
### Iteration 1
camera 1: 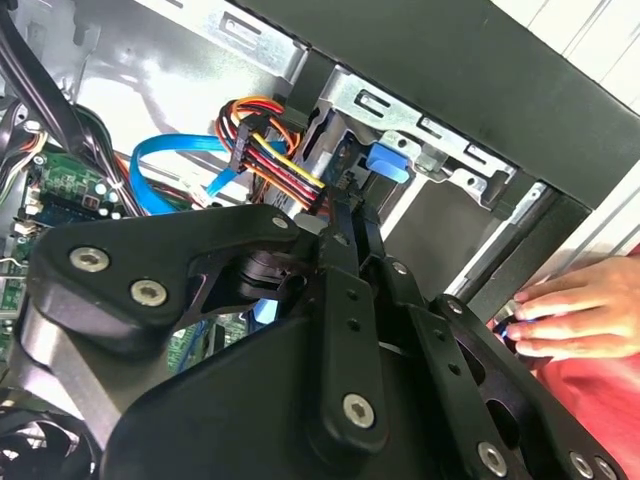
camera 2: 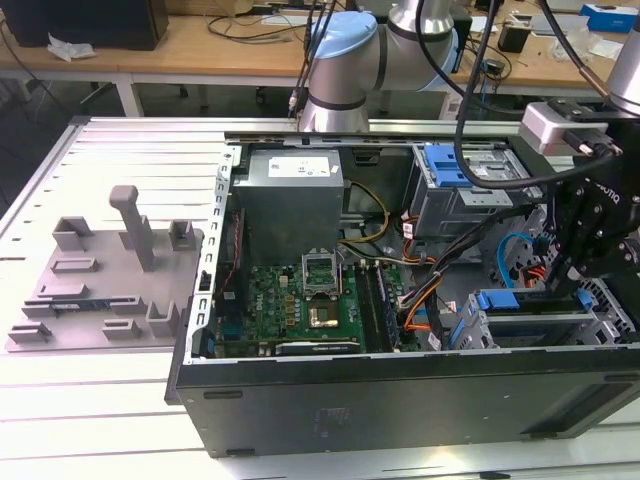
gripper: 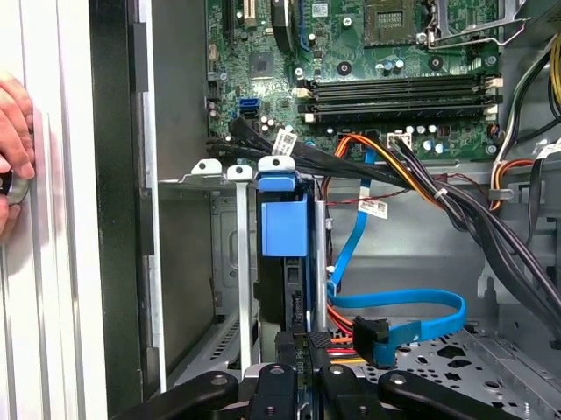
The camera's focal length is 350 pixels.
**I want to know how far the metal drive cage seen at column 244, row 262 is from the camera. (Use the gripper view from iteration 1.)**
172 mm.


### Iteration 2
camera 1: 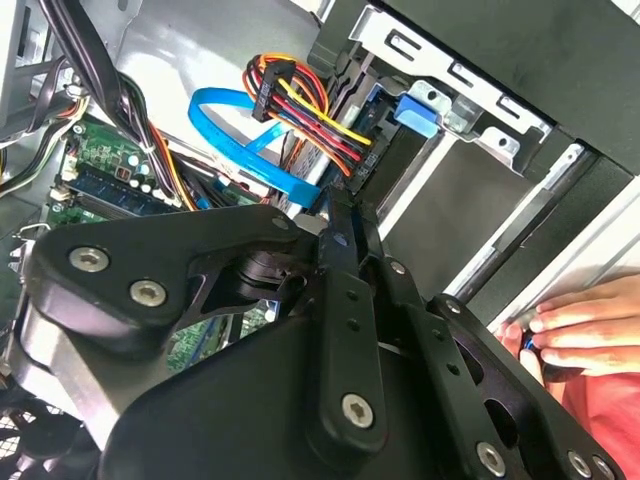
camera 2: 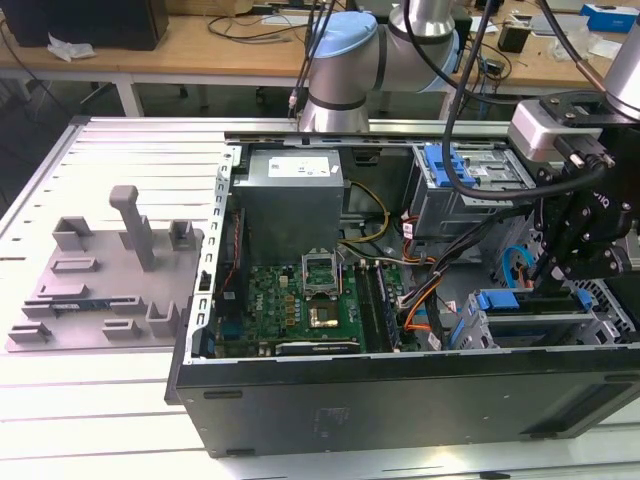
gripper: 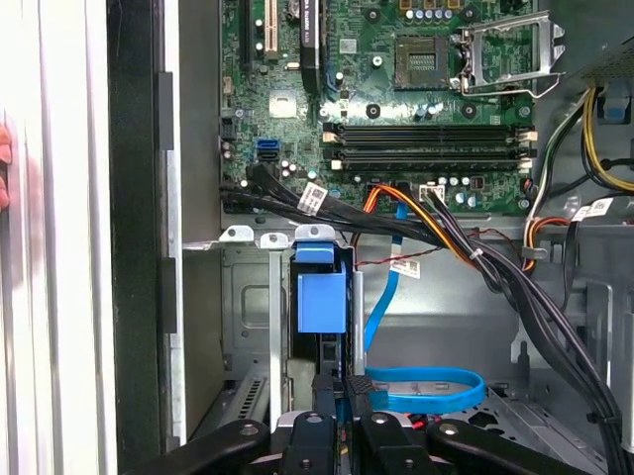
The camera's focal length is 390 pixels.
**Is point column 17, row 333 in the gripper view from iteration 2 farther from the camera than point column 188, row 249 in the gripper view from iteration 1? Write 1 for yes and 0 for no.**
1

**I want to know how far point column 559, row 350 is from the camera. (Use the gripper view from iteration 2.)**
206 mm.

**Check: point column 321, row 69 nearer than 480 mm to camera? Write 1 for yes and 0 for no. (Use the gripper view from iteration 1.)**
1

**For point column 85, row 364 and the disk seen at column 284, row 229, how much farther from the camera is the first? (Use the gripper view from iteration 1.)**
190 mm.

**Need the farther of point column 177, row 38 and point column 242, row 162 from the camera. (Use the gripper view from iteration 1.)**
Point column 242, row 162.

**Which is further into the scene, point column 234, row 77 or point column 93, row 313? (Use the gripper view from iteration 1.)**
Point column 93, row 313.

